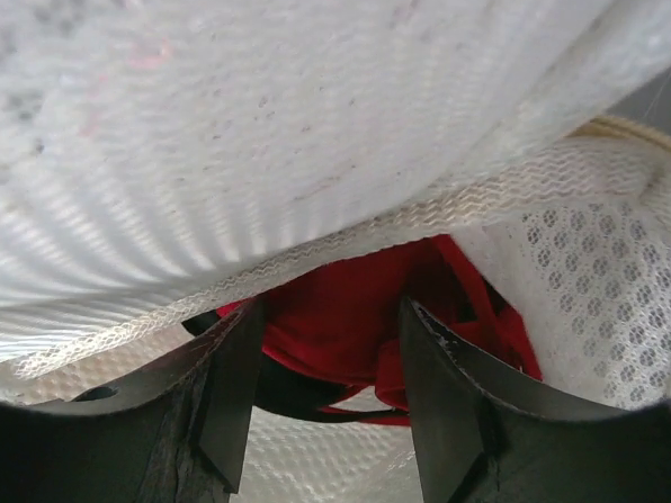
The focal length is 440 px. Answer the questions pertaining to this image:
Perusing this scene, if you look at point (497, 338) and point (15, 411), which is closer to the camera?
point (15, 411)

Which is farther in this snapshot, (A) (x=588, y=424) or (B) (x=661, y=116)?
(B) (x=661, y=116)

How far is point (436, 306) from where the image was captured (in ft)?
0.520

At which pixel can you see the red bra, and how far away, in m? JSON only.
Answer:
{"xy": [354, 301], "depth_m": 0.154}

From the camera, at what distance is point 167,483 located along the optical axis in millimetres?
67

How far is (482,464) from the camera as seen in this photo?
68mm

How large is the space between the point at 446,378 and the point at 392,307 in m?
0.068

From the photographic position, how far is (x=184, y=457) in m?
0.073

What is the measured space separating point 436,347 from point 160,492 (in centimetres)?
6.1

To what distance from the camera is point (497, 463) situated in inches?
2.43

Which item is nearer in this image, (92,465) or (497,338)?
(92,465)

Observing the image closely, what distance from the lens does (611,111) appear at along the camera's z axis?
16.9cm

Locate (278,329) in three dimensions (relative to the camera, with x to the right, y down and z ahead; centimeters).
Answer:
(-2.0, 2.7, 15.4)

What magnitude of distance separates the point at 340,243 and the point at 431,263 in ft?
0.168

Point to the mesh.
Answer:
[569, 267]

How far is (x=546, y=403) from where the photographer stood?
0.220 ft

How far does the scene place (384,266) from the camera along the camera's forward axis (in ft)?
0.503

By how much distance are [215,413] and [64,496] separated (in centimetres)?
4.5

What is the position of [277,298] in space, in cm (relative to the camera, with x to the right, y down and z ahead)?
(-2.0, 1.7, 15.6)
